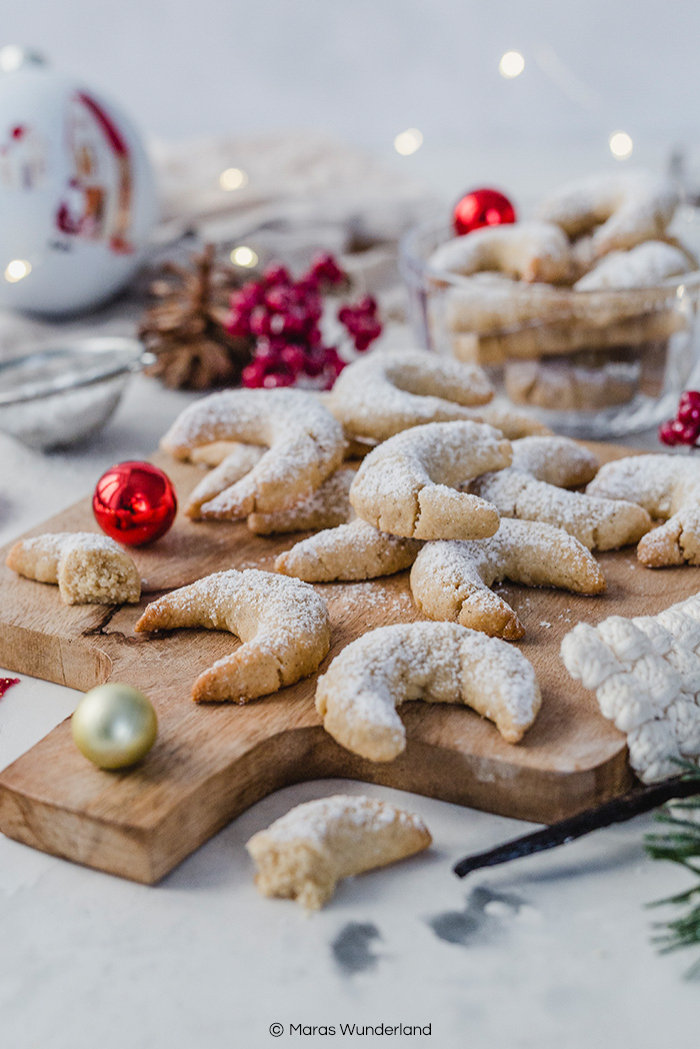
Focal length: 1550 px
- more remote of the red berry cluster at (296, 326) and the gold ornament ball: the red berry cluster
- the gold ornament ball physical width: 2.2 centimetres
- range to the red christmas ornament at (134, 504): 48.9 centimetres
- 3D dist the red christmas ornament at (134, 504) to the gold ornament ball at (114, 726): 11.0 centimetres
- width of the red christmas ornament at (134, 504) in scene: 2.7 centimetres
- width across the red berry cluster at (296, 326): 5.1 centimetres
